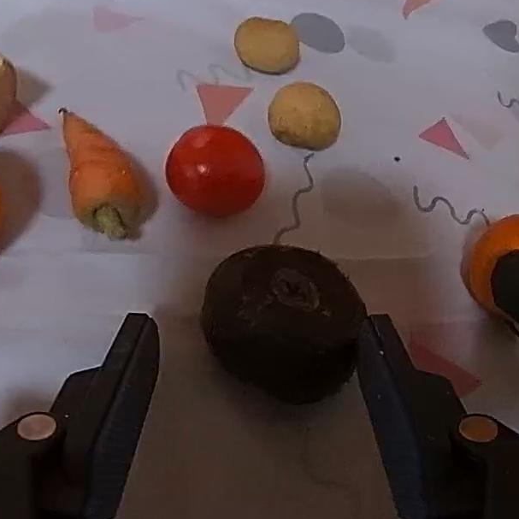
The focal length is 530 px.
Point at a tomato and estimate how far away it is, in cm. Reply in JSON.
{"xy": [216, 175], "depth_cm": 15.8}
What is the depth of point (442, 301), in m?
0.17
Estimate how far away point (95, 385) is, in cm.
8.7
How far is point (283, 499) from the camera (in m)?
0.11
